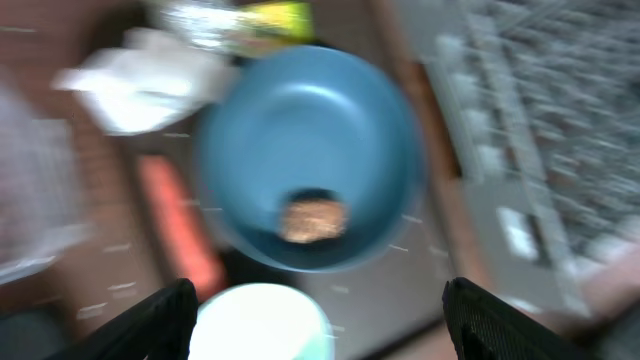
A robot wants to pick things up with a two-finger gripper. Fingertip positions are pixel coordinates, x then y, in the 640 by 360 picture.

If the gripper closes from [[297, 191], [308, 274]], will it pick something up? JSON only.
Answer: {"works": true}

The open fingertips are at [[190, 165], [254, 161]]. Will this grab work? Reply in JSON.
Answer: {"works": true}

